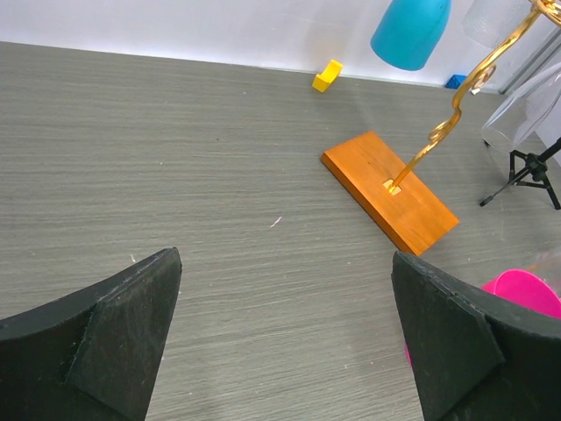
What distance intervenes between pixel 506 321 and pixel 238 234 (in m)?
0.431

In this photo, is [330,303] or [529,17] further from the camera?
[330,303]

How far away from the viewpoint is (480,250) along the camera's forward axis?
59.5 centimetres

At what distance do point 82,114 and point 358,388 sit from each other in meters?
0.508

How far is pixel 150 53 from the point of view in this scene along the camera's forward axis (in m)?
0.642

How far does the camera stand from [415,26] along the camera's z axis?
1.492ft

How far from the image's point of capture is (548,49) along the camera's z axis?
82.8 centimetres

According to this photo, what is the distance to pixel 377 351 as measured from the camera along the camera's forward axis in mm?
457

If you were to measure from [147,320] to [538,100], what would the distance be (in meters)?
0.556

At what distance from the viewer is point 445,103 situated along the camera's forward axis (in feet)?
2.654

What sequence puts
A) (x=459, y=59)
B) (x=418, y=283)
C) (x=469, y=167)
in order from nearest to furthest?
1. (x=418, y=283)
2. (x=469, y=167)
3. (x=459, y=59)

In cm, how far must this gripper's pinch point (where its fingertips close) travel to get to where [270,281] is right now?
32.9

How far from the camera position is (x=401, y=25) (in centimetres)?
46.3

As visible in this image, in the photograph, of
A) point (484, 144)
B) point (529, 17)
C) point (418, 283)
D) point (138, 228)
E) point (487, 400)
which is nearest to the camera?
point (487, 400)

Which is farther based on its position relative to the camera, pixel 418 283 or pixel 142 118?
pixel 142 118

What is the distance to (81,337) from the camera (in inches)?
3.20

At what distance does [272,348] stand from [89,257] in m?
0.229

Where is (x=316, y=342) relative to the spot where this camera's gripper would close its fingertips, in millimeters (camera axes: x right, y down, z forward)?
(42, 136, 294)

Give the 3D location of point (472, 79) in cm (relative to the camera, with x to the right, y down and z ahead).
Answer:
(21.5, -14.6, 41.3)

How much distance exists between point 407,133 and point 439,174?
10.0cm

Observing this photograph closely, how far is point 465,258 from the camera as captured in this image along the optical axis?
0.578 metres

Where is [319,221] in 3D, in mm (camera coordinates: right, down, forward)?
(56, 16, 541)

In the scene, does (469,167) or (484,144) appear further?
(484,144)

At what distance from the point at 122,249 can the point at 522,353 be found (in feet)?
1.446

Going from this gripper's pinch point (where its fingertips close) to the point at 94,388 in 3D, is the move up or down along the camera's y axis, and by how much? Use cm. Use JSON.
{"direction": "down", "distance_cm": 2.2}

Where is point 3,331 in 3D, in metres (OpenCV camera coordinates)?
(-0.051, 0.022, 0.071)

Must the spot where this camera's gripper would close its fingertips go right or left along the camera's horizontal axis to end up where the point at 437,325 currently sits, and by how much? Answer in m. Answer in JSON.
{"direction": "right", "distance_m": 0.042}
